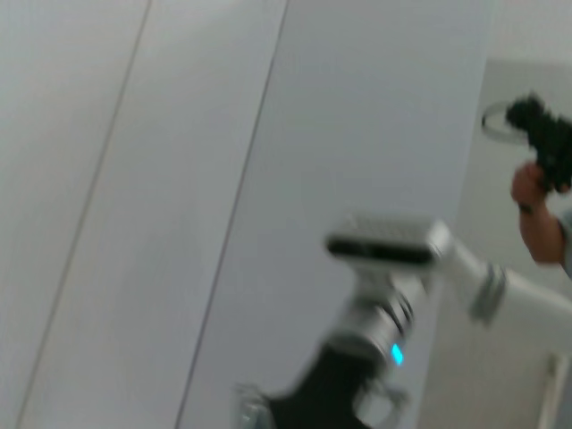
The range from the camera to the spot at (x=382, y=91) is 100.0 cm.
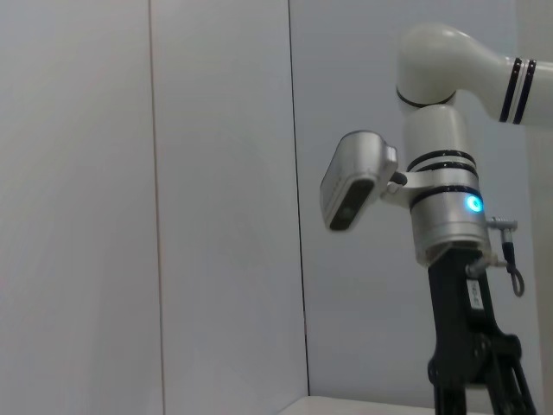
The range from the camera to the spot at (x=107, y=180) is 57.1 cm.
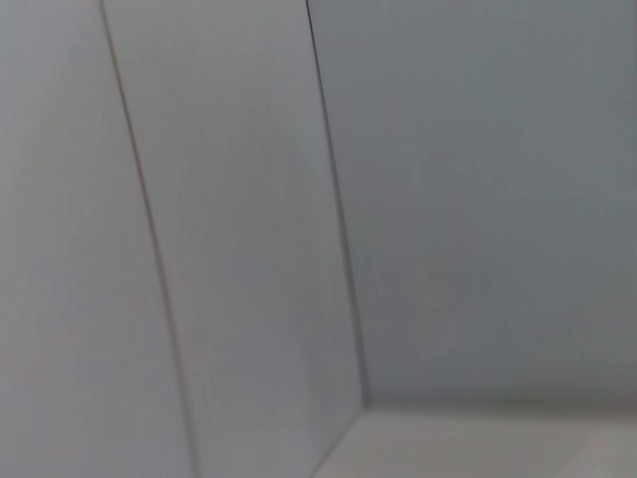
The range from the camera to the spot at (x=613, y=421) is 72.4 cm.
